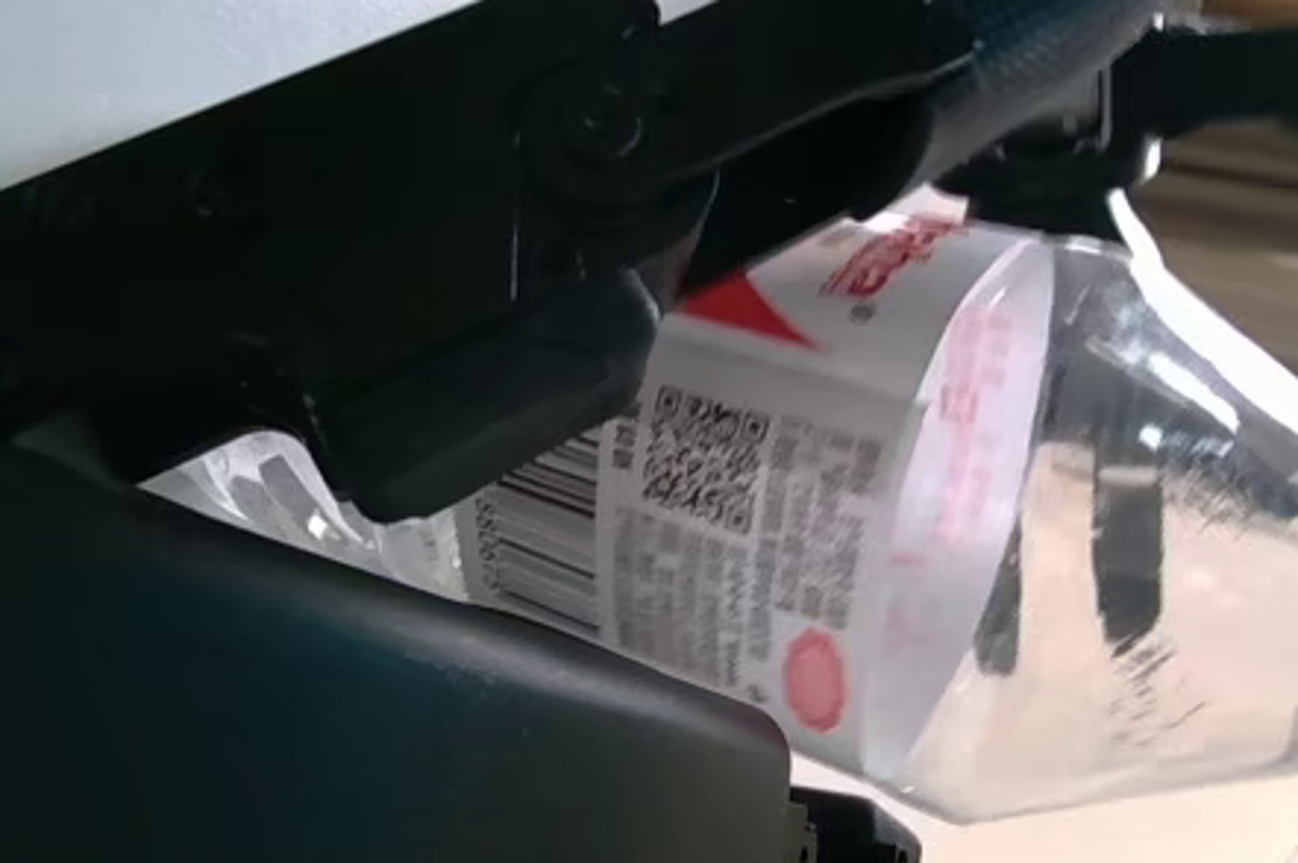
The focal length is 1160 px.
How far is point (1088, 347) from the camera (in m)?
0.098
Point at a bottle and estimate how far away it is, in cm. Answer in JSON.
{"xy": [952, 494], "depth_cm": 9.4}
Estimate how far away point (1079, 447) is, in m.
0.095
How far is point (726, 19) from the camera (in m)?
0.077
